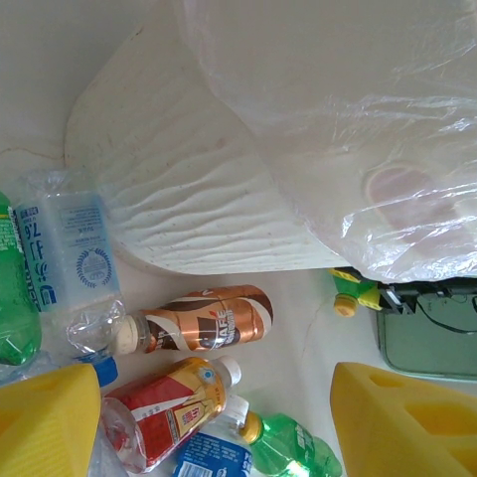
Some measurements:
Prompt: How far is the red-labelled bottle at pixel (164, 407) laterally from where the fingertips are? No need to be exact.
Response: Left 4 centimeters.

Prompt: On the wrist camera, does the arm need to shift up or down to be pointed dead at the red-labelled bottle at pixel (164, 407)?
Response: Down.

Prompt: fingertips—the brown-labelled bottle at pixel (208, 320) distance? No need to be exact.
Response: About 26 centimeters.

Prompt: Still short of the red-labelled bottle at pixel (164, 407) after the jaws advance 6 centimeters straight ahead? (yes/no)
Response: Yes.

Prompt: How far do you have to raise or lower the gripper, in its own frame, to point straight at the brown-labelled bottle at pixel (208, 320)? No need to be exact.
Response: Down 15 centimeters.

